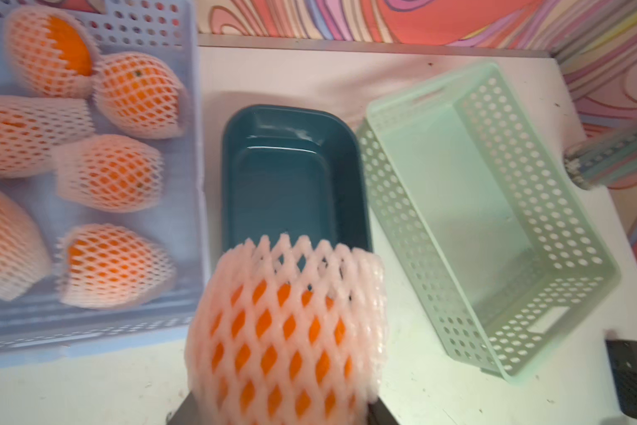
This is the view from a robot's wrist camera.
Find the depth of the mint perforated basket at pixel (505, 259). 437mm
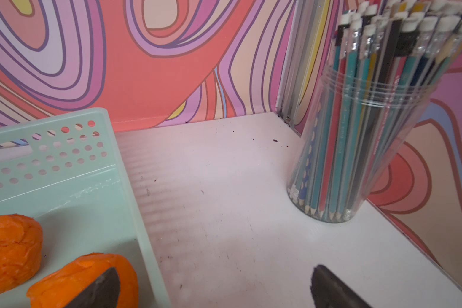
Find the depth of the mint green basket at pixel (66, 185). 270mm
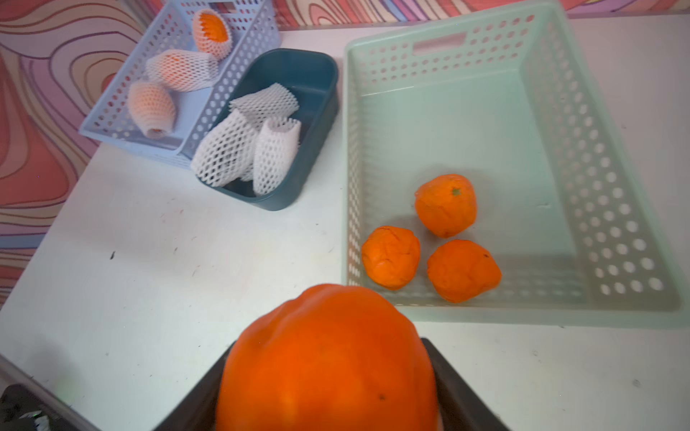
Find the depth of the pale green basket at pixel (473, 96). 359mm
